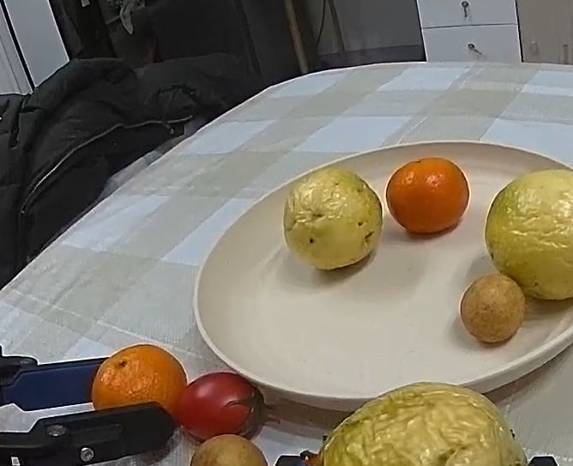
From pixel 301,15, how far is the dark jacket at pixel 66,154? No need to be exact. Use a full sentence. The real-world distance between pixel 301,15 and the dark jacket at pixel 66,154 is approximately 2290 mm.
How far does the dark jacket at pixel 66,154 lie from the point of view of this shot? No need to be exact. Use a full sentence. The depth of the dark jacket at pixel 66,154 is 761 mm.
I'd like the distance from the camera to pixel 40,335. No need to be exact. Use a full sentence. The distance from the camera to pixel 40,335 is 324 mm.
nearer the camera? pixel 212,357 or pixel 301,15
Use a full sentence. In the depth comparison of pixel 212,357 and pixel 301,15, the closer one is pixel 212,357.
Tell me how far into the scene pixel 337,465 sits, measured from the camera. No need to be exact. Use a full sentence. The camera is separated from pixel 337,465 by 102 mm.
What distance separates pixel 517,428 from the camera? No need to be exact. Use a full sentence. Pixel 517,428 sits 161 mm from the camera.
